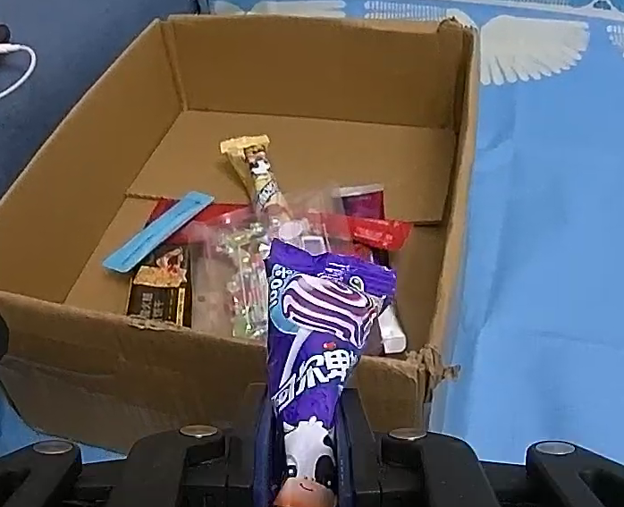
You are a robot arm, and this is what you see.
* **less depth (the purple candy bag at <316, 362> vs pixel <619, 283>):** purple candy bag at <316, 362>
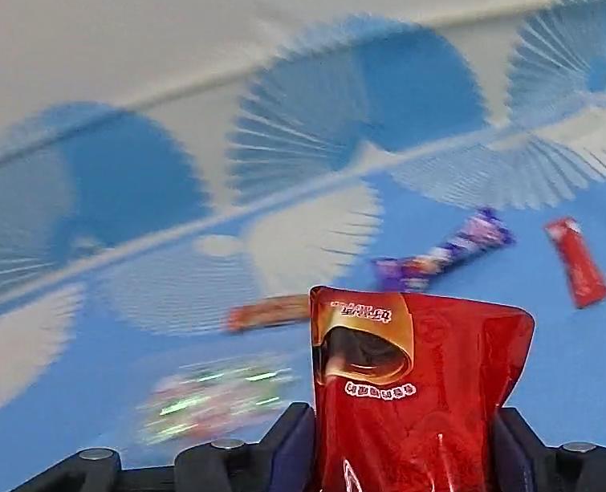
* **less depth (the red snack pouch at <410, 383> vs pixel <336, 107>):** red snack pouch at <410, 383>
